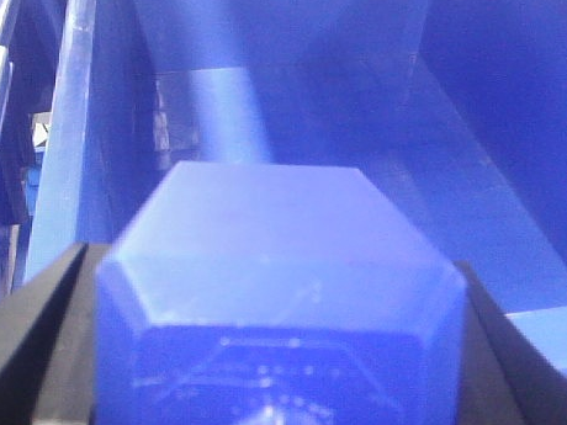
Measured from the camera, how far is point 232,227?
0.08 metres

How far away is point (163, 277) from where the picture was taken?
2.75 inches

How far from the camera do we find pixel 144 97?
1.894 feet

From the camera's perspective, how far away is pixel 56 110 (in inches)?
11.61

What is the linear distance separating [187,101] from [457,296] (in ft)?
1.78

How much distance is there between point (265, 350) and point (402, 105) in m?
0.55

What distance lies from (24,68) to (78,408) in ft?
1.21

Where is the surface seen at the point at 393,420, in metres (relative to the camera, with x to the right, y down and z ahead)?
(0.012, 0.022, 0.069)

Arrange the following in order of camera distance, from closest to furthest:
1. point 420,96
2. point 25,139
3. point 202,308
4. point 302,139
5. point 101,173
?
point 202,308, point 101,173, point 25,139, point 302,139, point 420,96

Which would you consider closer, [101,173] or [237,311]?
[237,311]

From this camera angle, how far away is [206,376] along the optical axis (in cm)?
6.6

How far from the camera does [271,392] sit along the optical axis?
0.222 feet

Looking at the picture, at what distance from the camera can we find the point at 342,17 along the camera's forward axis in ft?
2.01

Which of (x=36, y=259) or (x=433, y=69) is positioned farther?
(x=433, y=69)

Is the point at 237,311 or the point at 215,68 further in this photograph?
the point at 215,68

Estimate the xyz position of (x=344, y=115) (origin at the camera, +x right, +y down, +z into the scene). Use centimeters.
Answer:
(5.9, -9.4, 58.1)

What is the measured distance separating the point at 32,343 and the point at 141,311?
2.4 centimetres

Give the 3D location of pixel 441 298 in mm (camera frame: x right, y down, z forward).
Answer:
(18, 10, 71)

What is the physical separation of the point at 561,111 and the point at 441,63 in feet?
0.62

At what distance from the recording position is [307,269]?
0.07 metres

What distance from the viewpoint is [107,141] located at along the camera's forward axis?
353 millimetres

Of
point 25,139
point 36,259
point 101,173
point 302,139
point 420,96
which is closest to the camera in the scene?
point 36,259
